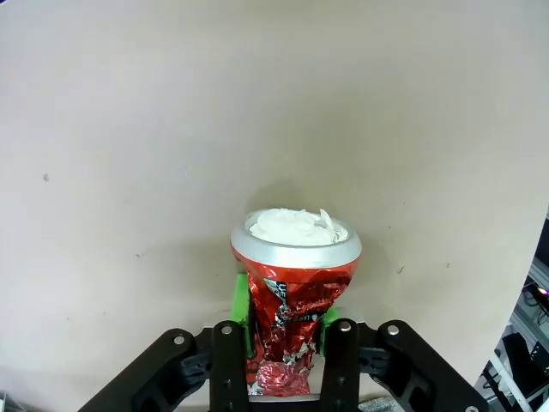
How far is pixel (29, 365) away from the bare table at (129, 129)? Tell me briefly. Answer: Roughly 23.2 centimeters in a straight line.
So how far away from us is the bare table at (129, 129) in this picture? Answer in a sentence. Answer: Its depth is about 12.3 centimeters.
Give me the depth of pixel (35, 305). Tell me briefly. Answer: Maybe 15.7 centimeters.
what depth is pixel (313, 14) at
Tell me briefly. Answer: About 11.1 centimeters.
